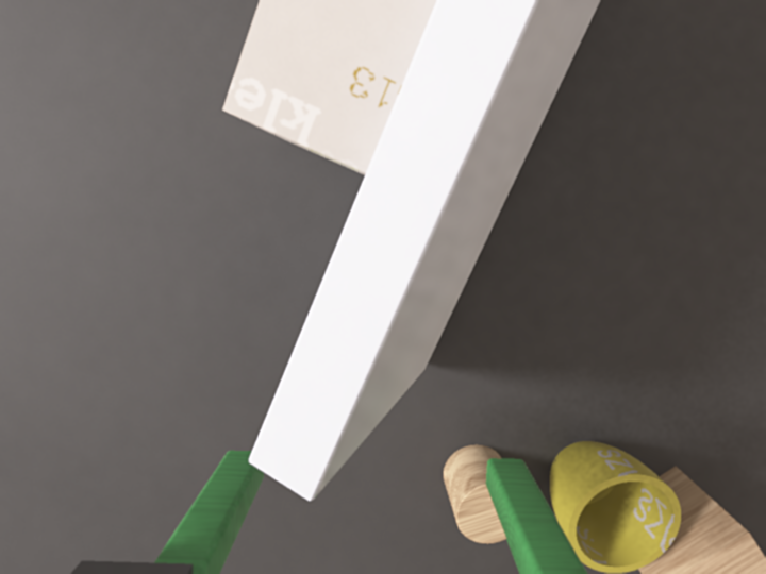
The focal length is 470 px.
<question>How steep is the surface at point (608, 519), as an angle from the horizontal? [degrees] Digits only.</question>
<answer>75</answer>
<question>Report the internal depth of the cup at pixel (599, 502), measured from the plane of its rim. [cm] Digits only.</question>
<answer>3.1</answer>
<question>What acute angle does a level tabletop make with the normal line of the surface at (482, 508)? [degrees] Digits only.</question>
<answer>90</answer>
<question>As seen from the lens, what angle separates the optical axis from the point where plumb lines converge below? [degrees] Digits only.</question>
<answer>14</answer>
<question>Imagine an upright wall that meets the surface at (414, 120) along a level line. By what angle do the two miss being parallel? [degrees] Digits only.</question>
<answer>68</answer>
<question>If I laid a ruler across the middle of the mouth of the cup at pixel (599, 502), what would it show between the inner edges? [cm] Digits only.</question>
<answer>4.0</answer>
